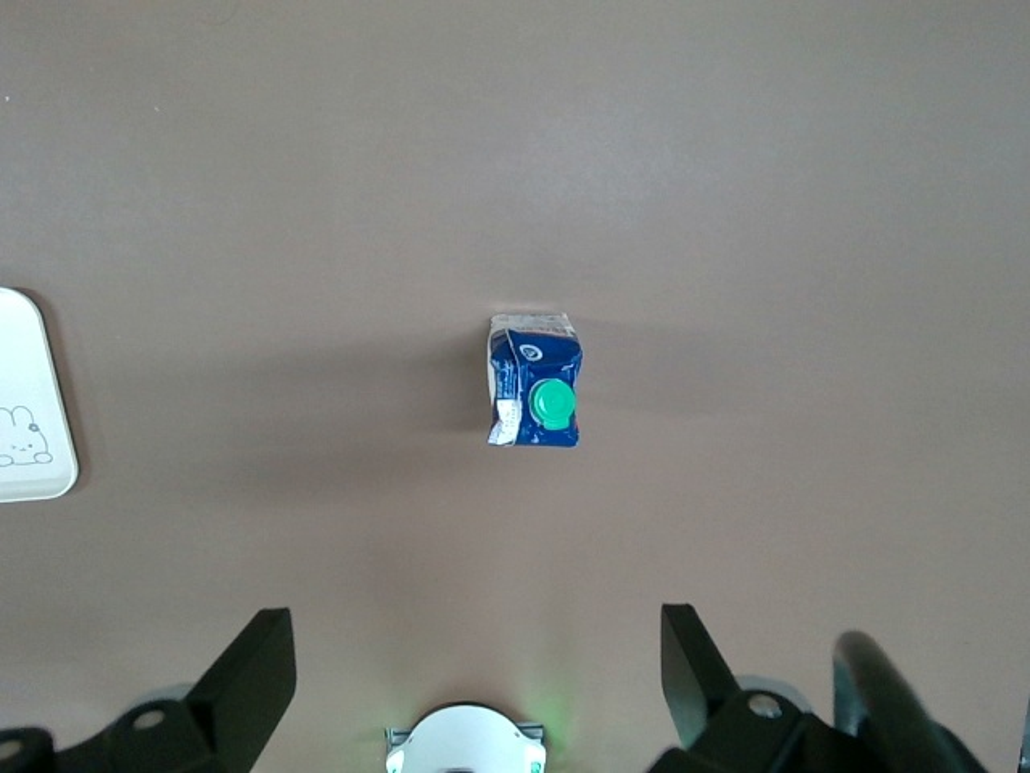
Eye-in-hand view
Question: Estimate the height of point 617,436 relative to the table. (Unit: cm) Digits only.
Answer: 0.0

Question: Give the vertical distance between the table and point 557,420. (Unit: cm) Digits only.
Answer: 19.3

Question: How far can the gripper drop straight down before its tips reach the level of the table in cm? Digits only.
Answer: 47.7

